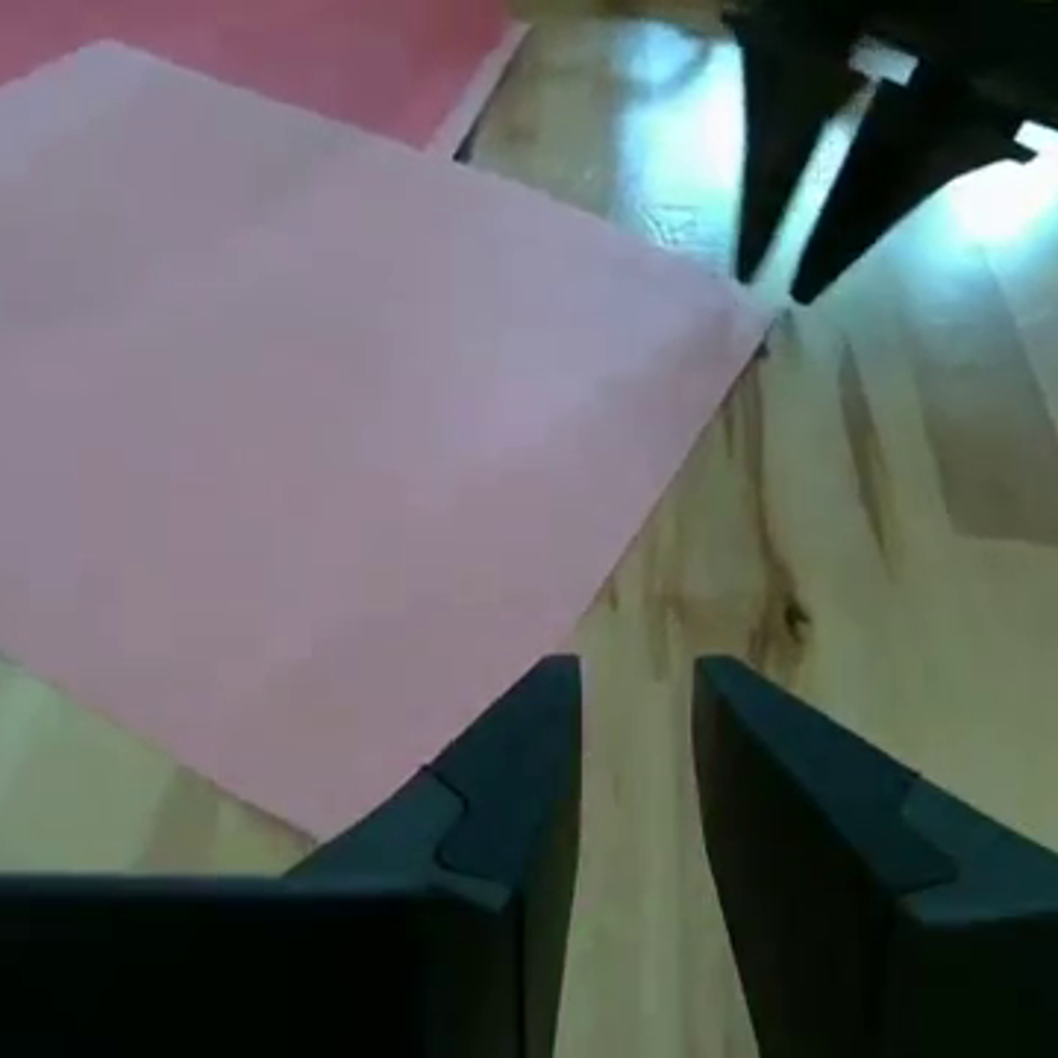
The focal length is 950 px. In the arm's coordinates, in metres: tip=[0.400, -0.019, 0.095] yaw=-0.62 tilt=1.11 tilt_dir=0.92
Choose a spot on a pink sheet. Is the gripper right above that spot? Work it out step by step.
Pink sheet: pixel (230, 398)
Where the gripper would land: (576, 996)
Gap right in the picture ≈ -0.101 m
Gap up in the picture ≈ 0.158 m
Picture right, in the arm's axes = (cos(yaw), sin(yaw)) = (cos(-0.62), sin(-0.62)) = (0.814, -0.581)
Picture up, in the arm's axes = (-sin(yaw), cos(yaw)) = (0.581, 0.814)
Move = gap right · picture right + gap up · picture up = -0.101 · (0.814, -0.581) + 0.158 · (0.581, 0.814) = (0.010, 0.187) m
New position = tip + move = (0.400, -0.019) + (0.010, 0.187) = (0.410, 0.168) m
Distance to move = √(0.010² + 0.187²) = 0.187 m
Lined up (within 0.02 m)? 0.187 ≥ 0.02, so no
